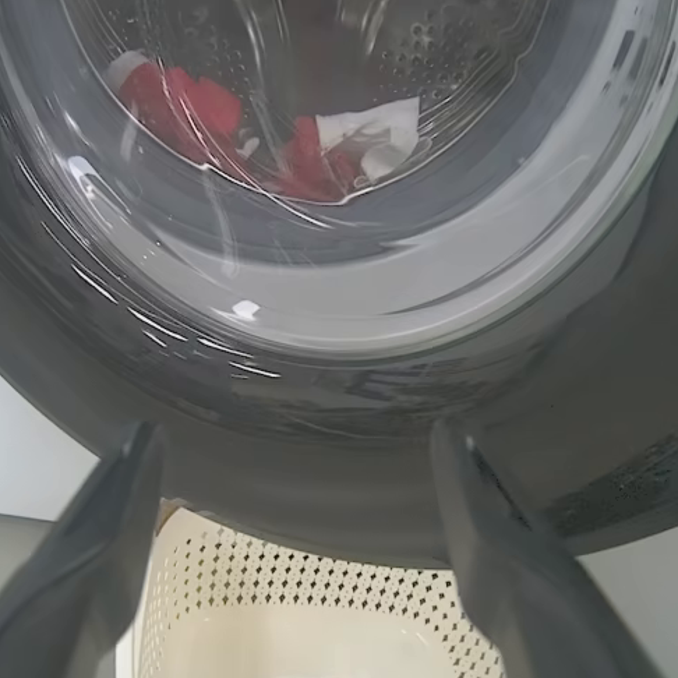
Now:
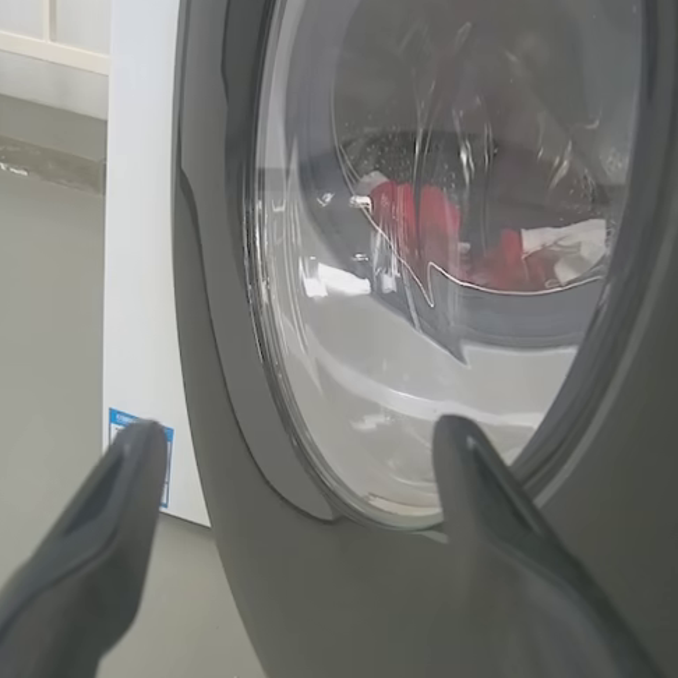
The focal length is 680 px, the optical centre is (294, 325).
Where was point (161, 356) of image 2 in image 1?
out of view
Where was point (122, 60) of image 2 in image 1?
out of view
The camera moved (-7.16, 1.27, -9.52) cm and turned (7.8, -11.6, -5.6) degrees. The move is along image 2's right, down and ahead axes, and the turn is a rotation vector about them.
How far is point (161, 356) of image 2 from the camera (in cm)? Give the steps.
Match in image 1: out of view, so can't triangulate
Depth by eye ≈ 58.5 cm
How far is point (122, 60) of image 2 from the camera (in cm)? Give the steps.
Match in image 1: out of view, so can't triangulate
Depth by eye ≈ 45.6 cm
